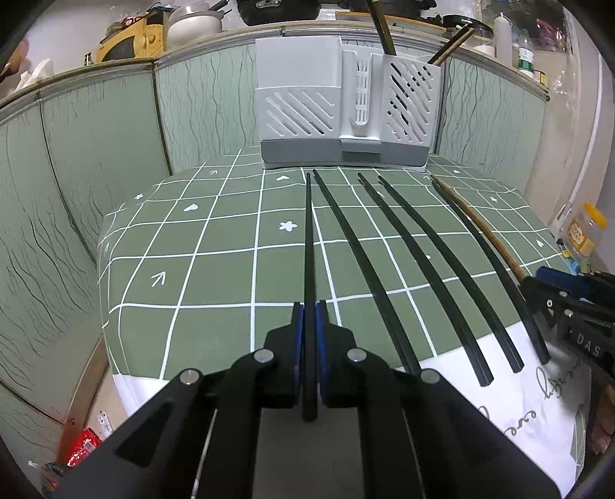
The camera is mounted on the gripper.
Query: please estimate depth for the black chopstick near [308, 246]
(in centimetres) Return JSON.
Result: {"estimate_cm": 17.1}
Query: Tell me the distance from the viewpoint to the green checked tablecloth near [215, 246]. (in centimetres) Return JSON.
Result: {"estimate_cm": 17.3}
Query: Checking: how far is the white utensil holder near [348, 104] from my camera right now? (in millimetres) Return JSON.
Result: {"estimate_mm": 247}
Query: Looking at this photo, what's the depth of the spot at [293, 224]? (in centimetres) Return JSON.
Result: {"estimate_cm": 19.3}
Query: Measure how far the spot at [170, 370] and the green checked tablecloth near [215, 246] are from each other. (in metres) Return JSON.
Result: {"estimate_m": 0.101}
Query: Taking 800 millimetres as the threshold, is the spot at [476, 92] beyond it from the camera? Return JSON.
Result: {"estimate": false}
